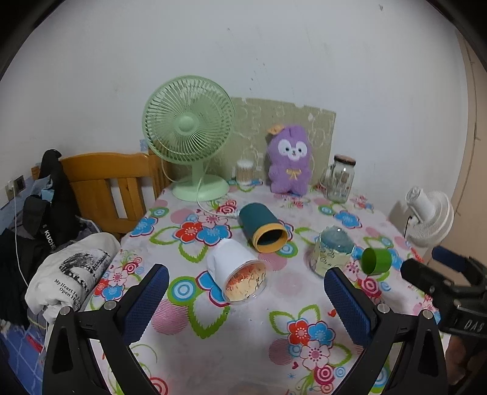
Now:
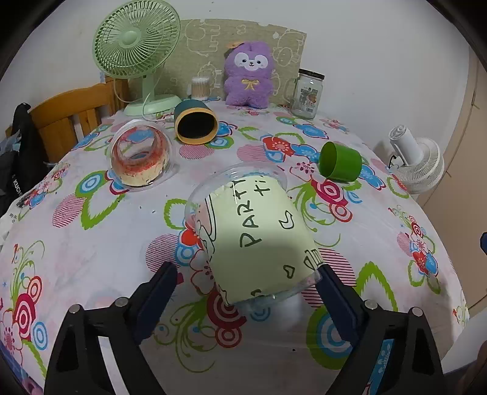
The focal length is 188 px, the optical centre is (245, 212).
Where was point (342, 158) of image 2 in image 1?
[380, 260]
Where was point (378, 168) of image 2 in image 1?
[400, 246]
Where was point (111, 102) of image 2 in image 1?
[155, 175]
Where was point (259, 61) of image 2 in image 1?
[300, 149]
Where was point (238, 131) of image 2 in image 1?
[296, 233]
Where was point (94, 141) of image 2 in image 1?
[157, 230]
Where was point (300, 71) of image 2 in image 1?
[335, 159]
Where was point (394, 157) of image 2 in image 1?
[410, 217]
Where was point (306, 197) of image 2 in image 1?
hidden
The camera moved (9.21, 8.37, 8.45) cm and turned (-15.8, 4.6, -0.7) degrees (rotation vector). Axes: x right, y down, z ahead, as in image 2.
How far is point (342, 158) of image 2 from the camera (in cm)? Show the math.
In image 1: (380, 260)
Lens distortion: too large to triangulate
Depth ≈ 21.0 cm
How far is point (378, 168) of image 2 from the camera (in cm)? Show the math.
In image 1: (400, 246)
Lens distortion: too large to triangulate
Depth ≈ 31.4 cm
